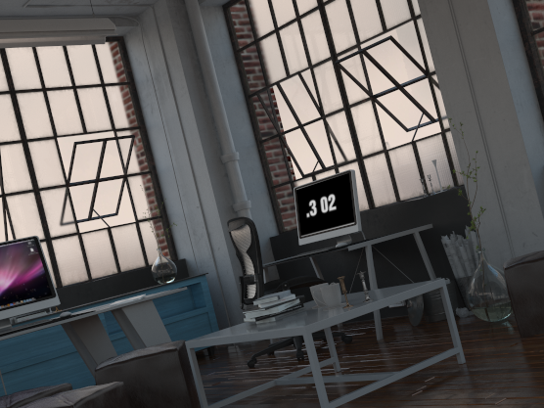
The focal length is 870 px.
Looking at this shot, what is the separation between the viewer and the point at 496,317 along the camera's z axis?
17.7 ft

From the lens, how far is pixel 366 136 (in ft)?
23.9

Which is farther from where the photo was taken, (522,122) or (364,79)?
(364,79)

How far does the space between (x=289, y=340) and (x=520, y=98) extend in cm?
236

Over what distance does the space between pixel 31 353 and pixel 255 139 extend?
9.64ft

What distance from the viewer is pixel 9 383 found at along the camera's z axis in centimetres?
652

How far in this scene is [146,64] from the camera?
8370 mm

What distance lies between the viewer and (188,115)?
7.99 m

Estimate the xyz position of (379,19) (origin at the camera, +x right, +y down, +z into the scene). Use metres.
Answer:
(0.86, -1.48, 6.97)

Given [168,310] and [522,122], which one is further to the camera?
[168,310]

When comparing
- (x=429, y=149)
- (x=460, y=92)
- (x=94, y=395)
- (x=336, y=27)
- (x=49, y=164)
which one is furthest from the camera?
(x=49, y=164)

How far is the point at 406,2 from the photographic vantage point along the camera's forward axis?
673 cm

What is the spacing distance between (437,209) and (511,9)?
5.19 ft

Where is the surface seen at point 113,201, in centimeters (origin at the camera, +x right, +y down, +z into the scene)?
(-154, -3, 843)

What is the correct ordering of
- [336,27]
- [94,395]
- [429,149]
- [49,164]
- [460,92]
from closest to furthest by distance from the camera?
[94,395] < [460,92] < [429,149] < [336,27] < [49,164]

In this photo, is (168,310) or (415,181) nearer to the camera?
(415,181)

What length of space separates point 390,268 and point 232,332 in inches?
115

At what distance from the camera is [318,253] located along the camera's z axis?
6.31 m

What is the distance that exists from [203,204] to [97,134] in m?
31.1

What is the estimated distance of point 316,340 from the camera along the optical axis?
6.84m

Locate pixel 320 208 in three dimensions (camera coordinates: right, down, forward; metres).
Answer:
(0.38, 0.04, 6.83)

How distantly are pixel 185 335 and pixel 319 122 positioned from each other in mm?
2203

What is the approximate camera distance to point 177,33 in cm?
798
